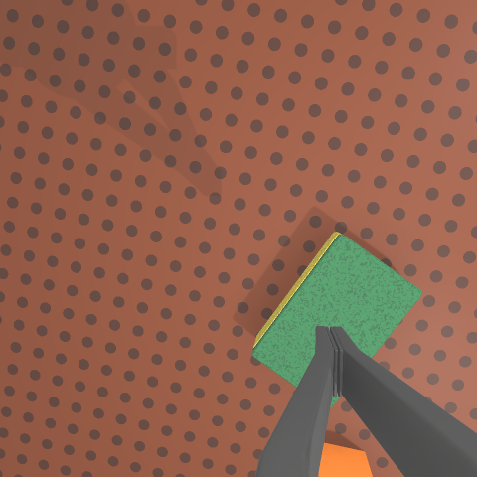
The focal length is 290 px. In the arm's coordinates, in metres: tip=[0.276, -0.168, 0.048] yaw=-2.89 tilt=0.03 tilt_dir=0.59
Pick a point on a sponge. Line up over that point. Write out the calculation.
Sponge: pixel (335, 300)
Going straight down, the gripper lands at: (313, 292)
Gap right in the picture ≈ 0.016 m
Gap up in the picture ≈ -0.005 m
Picture right, in the arm's axes = (cos(yaw), sin(yaw)) = (cos(-2.89), sin(-2.89)) = (-0.969, -0.249)
Picture up, in the arm's axes = (-sin(yaw), cos(yaw)) = (0.249, -0.969)
Move = gap right × picture right + gap up × picture up = 0.016 × (-0.969, -0.249) + (-0.005) × (0.249, -0.969) = (-0.017, 0.001) m
New position = tip + move = (0.276, -0.168) + (-0.017, 0.001) = (0.259, -0.167) m
Length of the move = √((-0.017)² + 0.001²) = 0.017 m
Lined up already (within 0.02 m)? 0.017 < 0.02, so yes
